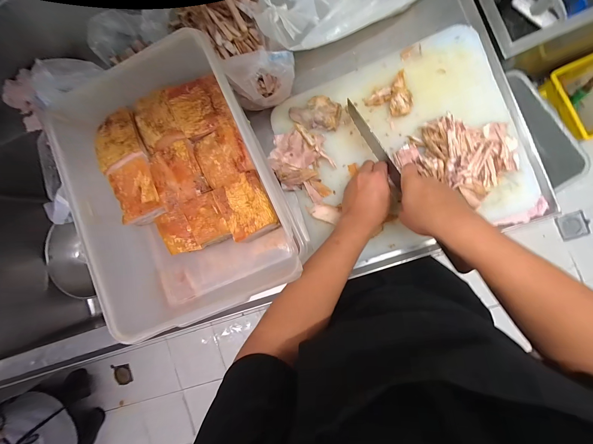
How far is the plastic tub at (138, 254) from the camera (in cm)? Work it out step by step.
Edge pixels: (104, 72), (221, 312)
True size ≈ 39.3 cm
Apparent size = √((221 - 104)² + (312 - 72)²) = 267 px
Focal length ≈ 250 px
Depth = focal length · true size / apparent size = 250 · 39.3 / 267 = 36.8 cm
